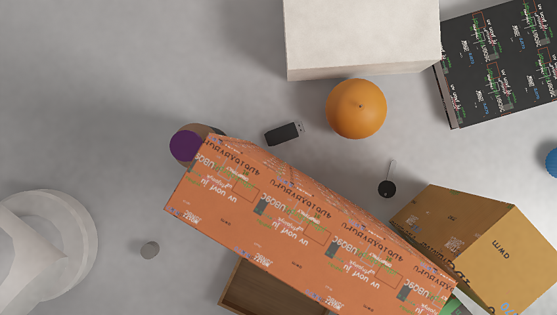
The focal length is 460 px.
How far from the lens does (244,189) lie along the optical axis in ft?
0.907

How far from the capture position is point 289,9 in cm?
48.9

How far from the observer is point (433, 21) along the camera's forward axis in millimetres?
486

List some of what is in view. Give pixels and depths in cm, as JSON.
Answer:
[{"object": "key", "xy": [388, 183], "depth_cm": 57.1}, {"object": "plug", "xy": [284, 133], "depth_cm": 56.9}, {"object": "box", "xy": [481, 247], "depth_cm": 35.8}]

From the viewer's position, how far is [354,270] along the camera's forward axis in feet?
0.904

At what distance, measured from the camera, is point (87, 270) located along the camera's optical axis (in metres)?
0.569

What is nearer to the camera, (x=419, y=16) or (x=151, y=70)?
(x=419, y=16)

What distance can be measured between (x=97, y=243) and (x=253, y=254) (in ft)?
1.227

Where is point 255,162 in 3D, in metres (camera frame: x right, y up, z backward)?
(-0.014, -0.003, -0.276)

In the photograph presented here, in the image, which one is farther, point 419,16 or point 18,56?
point 18,56

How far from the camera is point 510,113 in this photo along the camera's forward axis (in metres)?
0.540

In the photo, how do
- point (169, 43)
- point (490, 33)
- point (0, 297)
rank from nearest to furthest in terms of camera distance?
point (0, 297) < point (490, 33) < point (169, 43)

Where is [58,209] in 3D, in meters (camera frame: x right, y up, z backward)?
(-0.263, -0.063, -0.549)

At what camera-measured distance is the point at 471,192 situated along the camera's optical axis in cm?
57.3

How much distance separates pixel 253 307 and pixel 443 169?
294 millimetres

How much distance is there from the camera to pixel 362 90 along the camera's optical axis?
1.678ft

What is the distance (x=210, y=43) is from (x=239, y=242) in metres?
0.363

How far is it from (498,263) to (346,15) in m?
0.286
